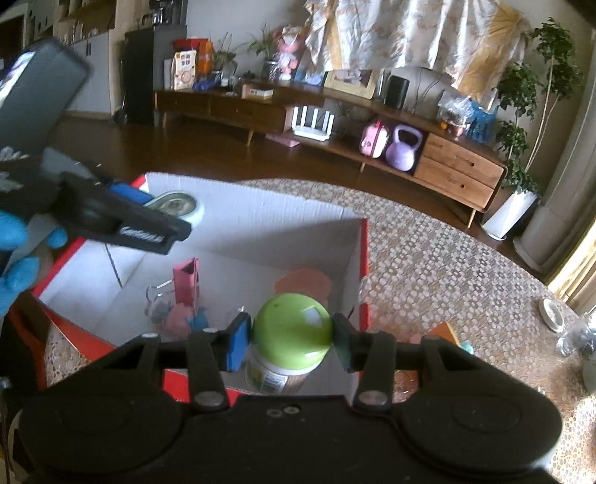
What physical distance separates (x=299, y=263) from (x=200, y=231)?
13.7cm

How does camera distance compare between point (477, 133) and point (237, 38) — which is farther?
point (237, 38)

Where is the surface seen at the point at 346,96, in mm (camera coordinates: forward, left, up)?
(1493, -335, 965)

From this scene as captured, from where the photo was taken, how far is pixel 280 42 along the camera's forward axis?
1463mm

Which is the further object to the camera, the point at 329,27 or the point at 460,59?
the point at 329,27

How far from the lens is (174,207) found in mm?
239

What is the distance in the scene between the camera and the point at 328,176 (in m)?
1.67

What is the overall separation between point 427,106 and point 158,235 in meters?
1.89

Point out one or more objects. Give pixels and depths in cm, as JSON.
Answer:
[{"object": "green domed cap", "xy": [291, 328], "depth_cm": 11.7}, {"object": "dispenser", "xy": [175, 207], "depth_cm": 24.1}, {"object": "box", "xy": [261, 227], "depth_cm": 33.5}, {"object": "patterned cloth", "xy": [447, 261], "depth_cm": 44.0}]

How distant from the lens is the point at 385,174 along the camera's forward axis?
179.2cm

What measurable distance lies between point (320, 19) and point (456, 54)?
842 mm

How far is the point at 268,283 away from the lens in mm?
349

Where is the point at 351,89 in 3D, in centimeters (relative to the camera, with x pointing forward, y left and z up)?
(155.9, -38.8, 107.4)

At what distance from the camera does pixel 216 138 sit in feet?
6.22

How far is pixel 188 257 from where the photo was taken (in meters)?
0.36

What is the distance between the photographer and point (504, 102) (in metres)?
1.06

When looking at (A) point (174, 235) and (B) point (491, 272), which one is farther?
(B) point (491, 272)

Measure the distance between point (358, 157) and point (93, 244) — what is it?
1.58 meters
